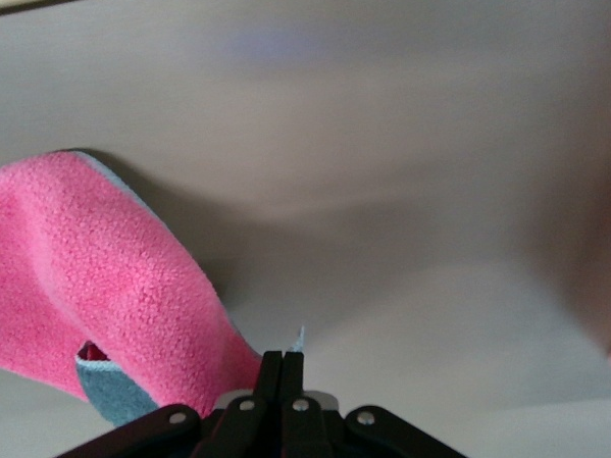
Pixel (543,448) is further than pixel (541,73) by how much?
0.17 m
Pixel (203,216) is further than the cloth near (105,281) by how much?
0.05 m
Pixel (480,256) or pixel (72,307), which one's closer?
pixel (72,307)
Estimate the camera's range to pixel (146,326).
0.15 m
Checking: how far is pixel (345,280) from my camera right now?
0.23 m
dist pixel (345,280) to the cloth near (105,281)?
0.13 m
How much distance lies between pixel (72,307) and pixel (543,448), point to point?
0.40 m
